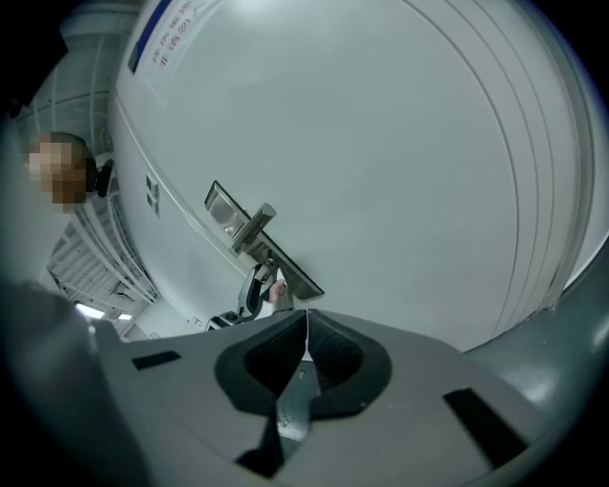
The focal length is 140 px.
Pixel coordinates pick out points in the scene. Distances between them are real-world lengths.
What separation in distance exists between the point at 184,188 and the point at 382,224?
1.480 ft

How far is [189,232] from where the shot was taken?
419 mm

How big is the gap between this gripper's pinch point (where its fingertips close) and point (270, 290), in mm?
150

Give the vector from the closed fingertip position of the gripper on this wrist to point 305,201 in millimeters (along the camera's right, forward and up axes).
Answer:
(8, 110, 115)

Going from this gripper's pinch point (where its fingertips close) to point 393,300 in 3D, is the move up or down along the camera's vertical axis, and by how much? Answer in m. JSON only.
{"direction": "down", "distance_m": 0.074}

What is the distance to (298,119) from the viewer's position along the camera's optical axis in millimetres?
154

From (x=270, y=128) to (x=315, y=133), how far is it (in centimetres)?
6.6

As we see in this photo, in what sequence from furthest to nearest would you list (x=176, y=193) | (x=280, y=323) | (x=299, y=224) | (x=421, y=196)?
(x=176, y=193) → (x=299, y=224) → (x=421, y=196) → (x=280, y=323)

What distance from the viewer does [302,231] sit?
0.249 m

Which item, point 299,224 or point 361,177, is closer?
point 361,177

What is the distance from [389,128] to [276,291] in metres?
0.292

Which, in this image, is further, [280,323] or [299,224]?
[299,224]

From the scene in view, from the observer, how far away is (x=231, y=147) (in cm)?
20.0

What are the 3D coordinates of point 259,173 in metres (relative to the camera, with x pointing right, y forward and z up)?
(-0.074, 0.214, 0.109)

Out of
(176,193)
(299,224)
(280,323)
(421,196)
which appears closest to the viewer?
(280,323)

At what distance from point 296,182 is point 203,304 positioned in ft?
3.965

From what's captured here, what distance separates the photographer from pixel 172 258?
627 mm

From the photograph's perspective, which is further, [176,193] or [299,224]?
[176,193]

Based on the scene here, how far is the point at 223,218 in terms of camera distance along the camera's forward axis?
27.0 cm

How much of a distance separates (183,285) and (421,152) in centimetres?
139.3

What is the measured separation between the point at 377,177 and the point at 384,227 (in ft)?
0.248

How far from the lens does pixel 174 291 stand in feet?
4.109

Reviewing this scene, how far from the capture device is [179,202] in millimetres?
339

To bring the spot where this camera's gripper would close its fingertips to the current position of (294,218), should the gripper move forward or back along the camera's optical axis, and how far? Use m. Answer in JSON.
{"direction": "forward", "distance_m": 0.133}

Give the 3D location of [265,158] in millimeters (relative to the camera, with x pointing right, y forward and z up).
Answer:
(-61, 197, 126)

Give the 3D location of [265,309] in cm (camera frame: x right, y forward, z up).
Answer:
(-6.9, 23.2, -12.0)

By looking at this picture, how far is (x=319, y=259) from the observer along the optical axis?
0.271 meters
